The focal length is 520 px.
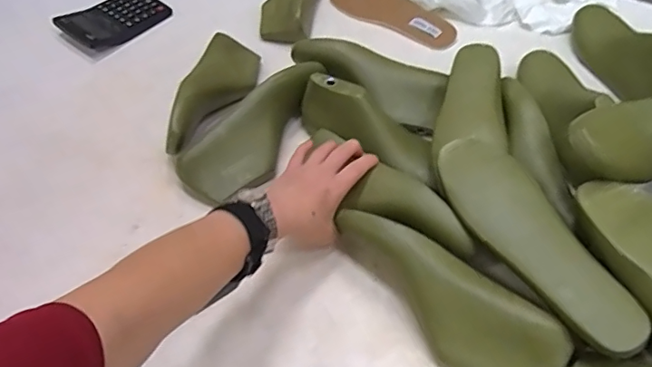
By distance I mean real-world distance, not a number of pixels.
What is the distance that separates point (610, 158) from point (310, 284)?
1.064 ft

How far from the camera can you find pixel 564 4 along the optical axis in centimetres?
87.6

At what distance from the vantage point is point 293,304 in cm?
56.0

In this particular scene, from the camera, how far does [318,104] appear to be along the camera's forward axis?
2.228 ft

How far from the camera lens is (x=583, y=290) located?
1.615ft

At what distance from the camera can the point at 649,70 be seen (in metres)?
0.709

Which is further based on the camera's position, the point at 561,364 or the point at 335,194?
the point at 335,194

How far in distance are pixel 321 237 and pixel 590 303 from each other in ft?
0.832

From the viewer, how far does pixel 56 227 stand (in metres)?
0.641

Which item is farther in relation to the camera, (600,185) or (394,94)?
(394,94)

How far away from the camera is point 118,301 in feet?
1.117

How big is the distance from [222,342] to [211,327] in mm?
21

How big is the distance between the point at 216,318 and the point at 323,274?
4.94 inches

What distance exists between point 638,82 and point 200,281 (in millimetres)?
636

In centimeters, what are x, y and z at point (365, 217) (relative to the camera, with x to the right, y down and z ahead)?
(4.0, 3.4, 54.5)

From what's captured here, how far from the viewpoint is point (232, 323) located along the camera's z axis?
1.793 feet

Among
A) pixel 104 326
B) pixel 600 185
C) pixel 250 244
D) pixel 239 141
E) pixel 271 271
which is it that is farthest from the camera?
pixel 239 141

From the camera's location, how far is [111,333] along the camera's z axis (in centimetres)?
32.4

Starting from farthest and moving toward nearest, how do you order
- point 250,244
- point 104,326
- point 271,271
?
point 271,271
point 250,244
point 104,326

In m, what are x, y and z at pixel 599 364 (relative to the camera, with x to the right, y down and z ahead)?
(0.245, 0.163, 0.493)

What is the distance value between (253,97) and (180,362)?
327 mm

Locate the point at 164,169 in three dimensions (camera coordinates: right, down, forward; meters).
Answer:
(-0.214, -0.019, 0.677)
